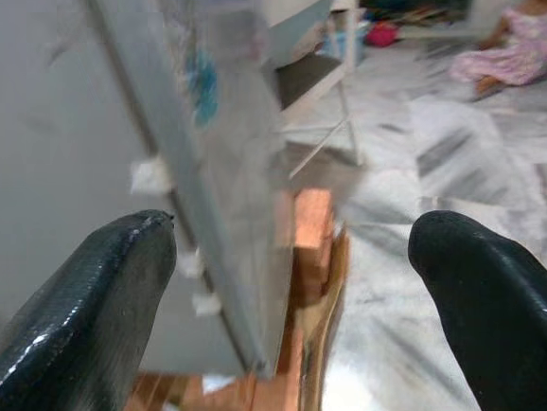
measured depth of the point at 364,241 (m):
1.096
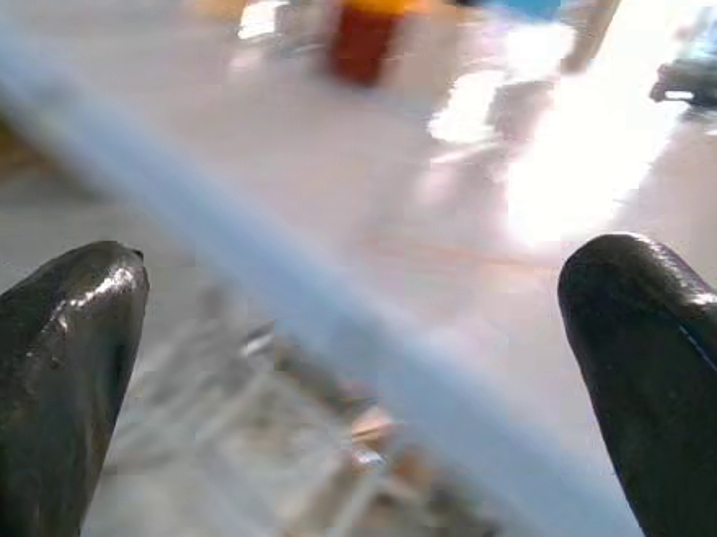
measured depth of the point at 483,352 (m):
0.281
